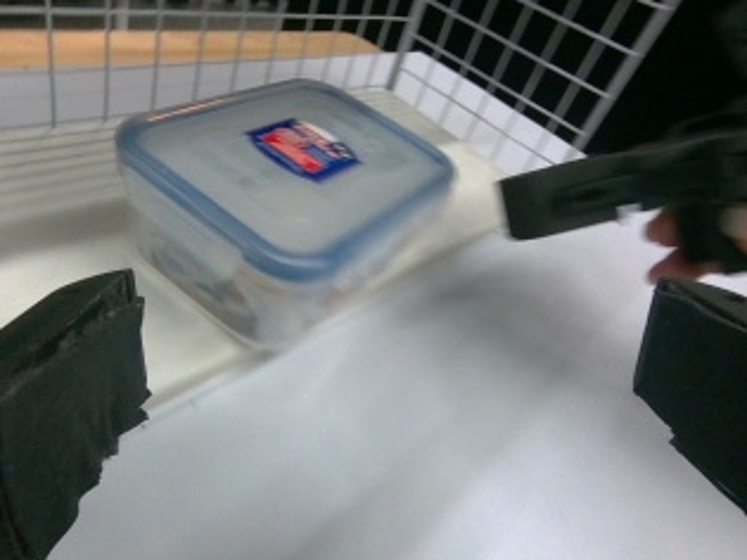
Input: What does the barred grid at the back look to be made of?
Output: Metal wire
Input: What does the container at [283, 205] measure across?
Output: approximately 9.6 cm
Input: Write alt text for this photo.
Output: A clear food container with a blue-rimmed lid sits near a wire rack, seen between two black gripper jaws.
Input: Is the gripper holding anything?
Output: No, the jaws at the edges of the photo are open with nothing between their tips.
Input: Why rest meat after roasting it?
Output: Resting lets the juices settle back through the meat, so less runs out when it is cut.
